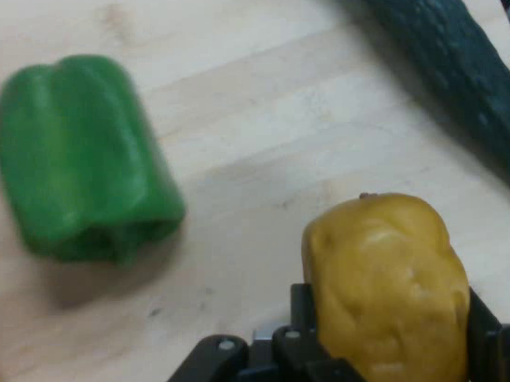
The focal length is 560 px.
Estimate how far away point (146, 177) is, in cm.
21.5
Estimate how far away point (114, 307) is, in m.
0.28
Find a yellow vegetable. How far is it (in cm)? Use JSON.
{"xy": [384, 271], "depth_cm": 15.1}
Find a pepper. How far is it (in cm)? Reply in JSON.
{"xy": [90, 188], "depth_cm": 21.2}
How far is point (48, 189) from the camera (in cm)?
21.0
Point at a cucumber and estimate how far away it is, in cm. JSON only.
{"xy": [452, 52], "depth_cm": 27.2}
